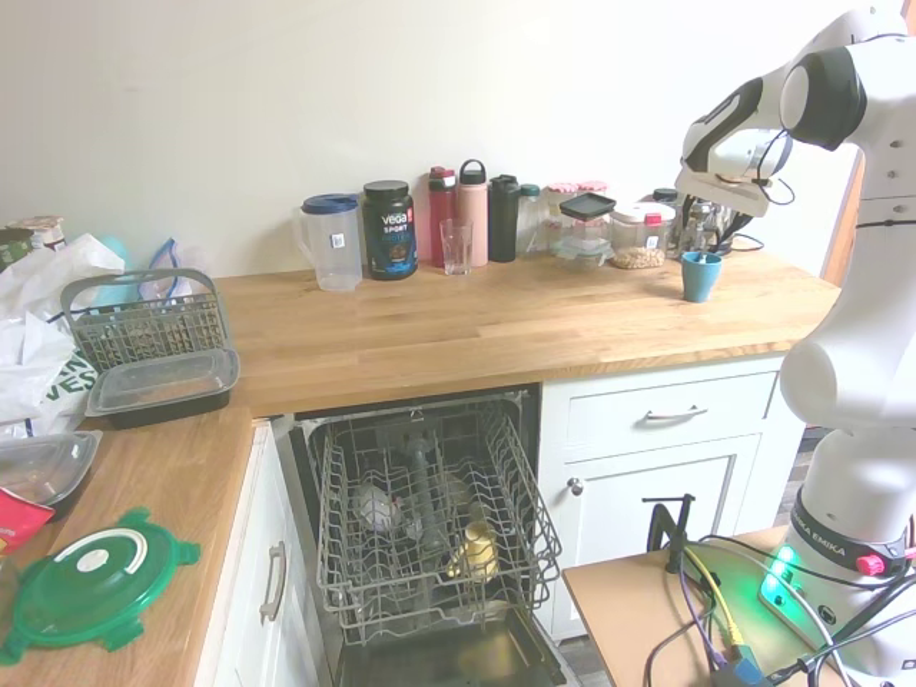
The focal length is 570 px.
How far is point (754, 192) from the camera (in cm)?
115.2
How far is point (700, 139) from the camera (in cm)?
98.5
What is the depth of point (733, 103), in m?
0.883
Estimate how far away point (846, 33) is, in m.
0.678
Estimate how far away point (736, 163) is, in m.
1.008
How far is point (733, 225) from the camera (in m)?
1.230
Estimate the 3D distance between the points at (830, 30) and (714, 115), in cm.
24.6
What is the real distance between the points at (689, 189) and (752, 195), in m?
0.124
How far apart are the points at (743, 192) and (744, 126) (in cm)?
32.1
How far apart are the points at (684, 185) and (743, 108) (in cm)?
37.1
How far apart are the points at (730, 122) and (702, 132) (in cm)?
9.7
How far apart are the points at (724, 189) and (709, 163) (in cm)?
19.4
